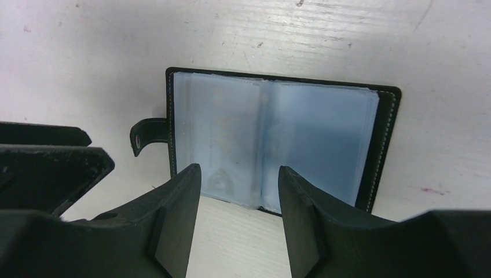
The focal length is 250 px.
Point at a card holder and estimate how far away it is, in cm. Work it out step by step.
Location: (249, 124)
Endpoints: (131, 131), (385, 154)
Apparent size = sqrt((385 - 131)^2 + (154 - 131)^2) = 255 px
Physical size ≈ 17.2 cm
Distance from the camera = focal length * physical size / apparent size = 250 * 17.2 / 255 = 16.9 cm
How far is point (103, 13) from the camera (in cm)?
19.7
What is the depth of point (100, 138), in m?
0.242
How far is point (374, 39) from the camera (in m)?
0.140
